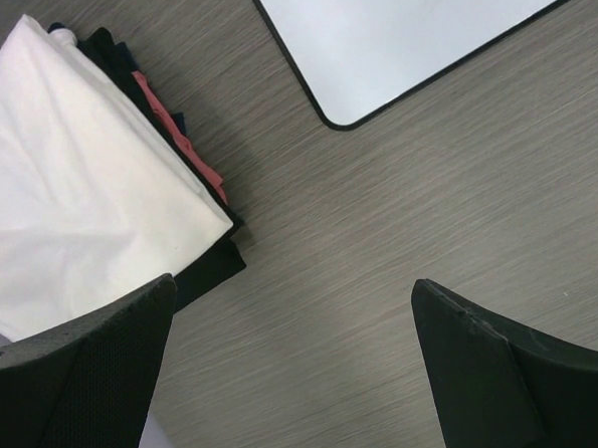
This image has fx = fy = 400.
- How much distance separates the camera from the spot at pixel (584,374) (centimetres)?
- 5.9 centimetres.
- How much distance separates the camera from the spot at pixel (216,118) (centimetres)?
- 38.6 centimetres.
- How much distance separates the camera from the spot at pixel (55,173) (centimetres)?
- 32.8 centimetres.
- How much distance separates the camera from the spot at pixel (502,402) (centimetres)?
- 8.3 centimetres.
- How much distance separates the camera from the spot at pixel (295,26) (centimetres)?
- 35.3 centimetres.
